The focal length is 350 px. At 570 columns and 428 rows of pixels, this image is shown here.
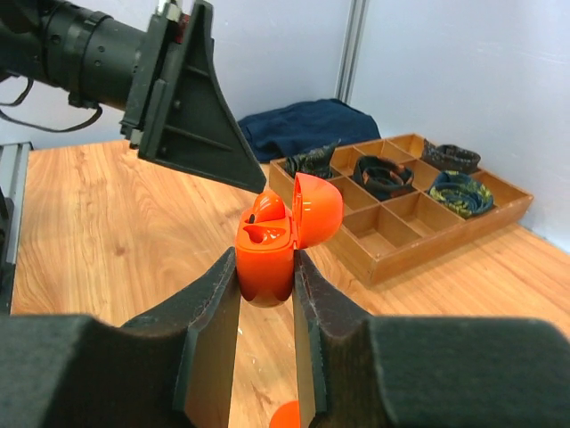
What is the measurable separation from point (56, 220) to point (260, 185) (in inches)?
15.12

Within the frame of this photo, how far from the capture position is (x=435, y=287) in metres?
0.44

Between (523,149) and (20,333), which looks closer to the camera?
(20,333)

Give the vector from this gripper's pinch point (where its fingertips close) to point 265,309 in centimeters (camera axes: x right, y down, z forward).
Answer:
(-1.2, 9.1, 24.2)

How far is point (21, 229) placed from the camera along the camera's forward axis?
0.47m

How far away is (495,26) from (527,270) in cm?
39.6

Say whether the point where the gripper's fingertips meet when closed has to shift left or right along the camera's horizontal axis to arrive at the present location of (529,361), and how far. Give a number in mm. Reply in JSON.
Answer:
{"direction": "right", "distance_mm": 29}

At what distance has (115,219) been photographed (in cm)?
49.9

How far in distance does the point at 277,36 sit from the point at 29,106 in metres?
0.52

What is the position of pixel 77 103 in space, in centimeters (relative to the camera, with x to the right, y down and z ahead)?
(-14.1, -7.4, 23.5)

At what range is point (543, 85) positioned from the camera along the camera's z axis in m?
0.52

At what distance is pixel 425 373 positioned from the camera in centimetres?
3.1

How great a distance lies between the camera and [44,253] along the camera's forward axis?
1.422ft

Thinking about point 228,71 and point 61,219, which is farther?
point 228,71

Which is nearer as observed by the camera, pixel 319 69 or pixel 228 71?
pixel 228 71

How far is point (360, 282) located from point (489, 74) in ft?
1.45

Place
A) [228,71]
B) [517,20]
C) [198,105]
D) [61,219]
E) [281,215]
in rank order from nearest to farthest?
[281,215], [198,105], [61,219], [517,20], [228,71]

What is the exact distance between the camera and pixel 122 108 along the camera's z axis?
23.9cm

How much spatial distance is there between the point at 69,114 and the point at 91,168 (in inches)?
5.66

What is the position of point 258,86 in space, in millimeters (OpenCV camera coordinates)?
(-56, -298, 820)

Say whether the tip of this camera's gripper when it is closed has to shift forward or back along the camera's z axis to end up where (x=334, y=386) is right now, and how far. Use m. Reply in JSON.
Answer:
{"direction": "back", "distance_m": 0.096}

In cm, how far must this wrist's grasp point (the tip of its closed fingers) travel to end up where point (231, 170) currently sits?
11.2

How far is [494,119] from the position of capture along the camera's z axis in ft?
1.96

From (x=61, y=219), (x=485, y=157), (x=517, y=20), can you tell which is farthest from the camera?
(x=485, y=157)

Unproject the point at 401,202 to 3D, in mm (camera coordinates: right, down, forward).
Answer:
(179, -13, 520)

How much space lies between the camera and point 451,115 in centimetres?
67.1

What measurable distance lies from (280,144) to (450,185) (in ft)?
0.98
